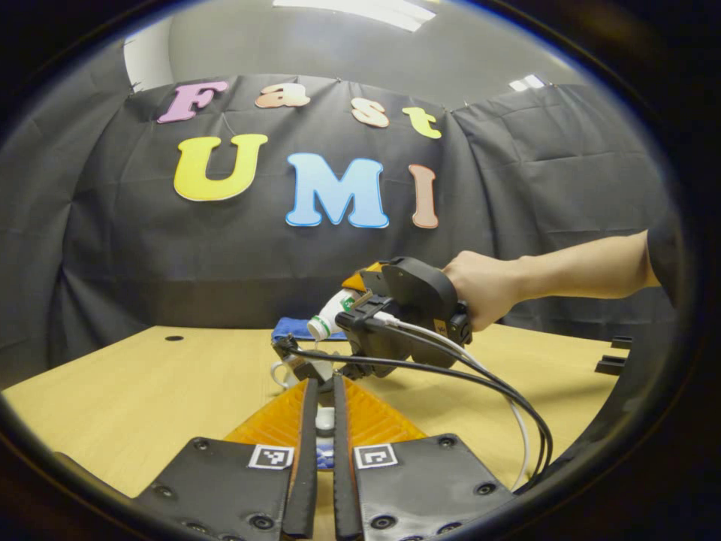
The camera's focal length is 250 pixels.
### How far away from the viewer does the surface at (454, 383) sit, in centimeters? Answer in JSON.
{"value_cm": 36.1}

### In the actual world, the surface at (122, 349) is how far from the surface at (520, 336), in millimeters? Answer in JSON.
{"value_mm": 1162}

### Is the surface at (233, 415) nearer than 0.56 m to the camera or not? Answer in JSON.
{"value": true}

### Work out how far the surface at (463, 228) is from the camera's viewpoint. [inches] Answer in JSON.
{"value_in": 40.4}

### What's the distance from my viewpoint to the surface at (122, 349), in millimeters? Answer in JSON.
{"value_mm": 353}

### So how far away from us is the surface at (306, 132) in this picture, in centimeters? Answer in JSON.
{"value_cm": 82.8}

